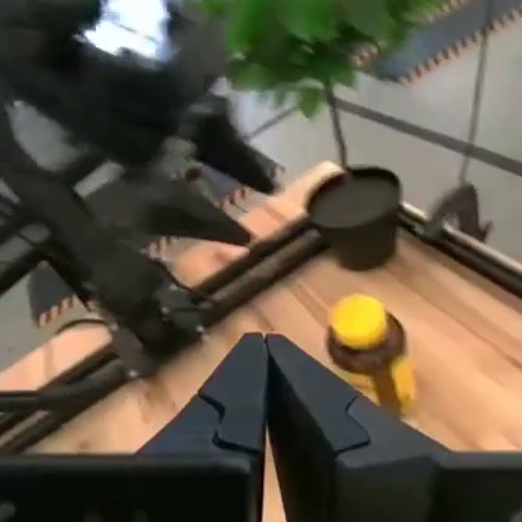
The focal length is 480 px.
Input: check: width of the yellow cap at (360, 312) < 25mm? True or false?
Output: False.
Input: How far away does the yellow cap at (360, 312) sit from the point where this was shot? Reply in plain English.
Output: The z-distance from the camera to the yellow cap at (360, 312) is 42.1cm.
